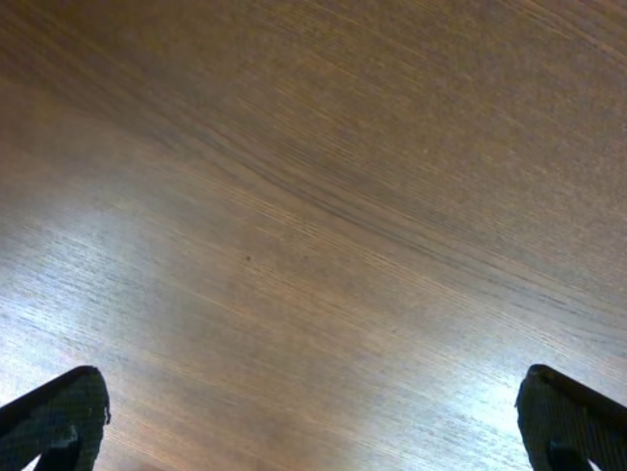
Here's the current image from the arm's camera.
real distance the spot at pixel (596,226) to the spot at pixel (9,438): 33 cm.
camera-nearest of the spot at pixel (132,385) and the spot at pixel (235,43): The spot at pixel (235,43).
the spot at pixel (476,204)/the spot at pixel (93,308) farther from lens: The spot at pixel (93,308).
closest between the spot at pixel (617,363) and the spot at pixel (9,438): The spot at pixel (9,438).
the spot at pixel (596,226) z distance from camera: 29 cm.
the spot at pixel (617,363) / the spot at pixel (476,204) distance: 17 cm.
